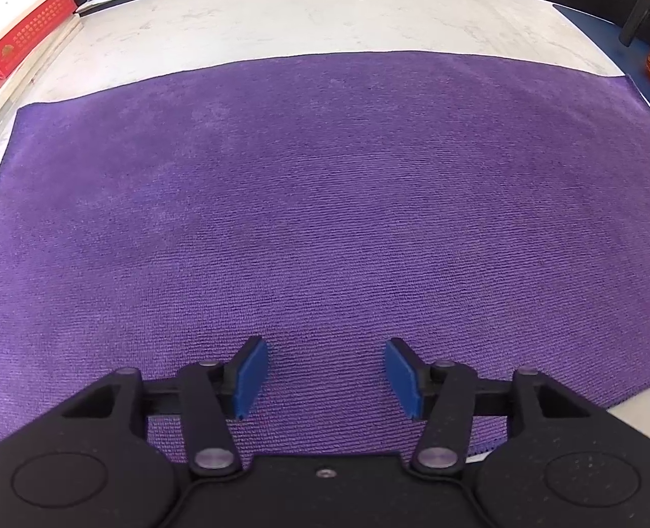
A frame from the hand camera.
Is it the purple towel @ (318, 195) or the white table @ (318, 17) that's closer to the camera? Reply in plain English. In the depth comparison of the purple towel @ (318, 195) and the white table @ (318, 17), the closer one is the purple towel.
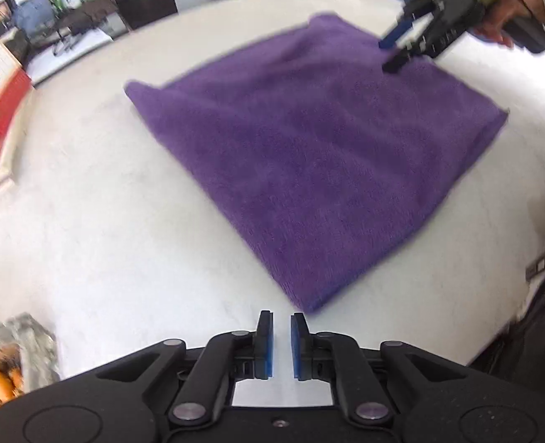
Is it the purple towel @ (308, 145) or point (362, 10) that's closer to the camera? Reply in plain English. In the depth comparison of the purple towel @ (308, 145) and point (362, 10), the closer one is the purple towel @ (308, 145).
